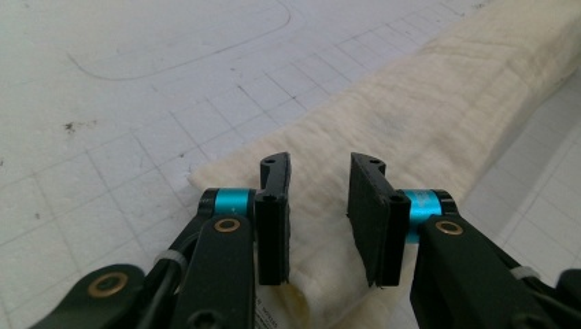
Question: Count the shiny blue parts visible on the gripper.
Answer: There are two shiny blue parts on the gripper.

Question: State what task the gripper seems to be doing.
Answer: The gripper seems to be getting ready to grasp or handle a cream-coloured cloth.

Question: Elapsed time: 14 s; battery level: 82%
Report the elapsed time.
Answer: The elapsed time is 14 s.

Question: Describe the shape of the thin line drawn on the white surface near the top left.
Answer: The line is a long open curve with rounded bends.

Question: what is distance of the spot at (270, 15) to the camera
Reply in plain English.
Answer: 21.4 cm, roughly.

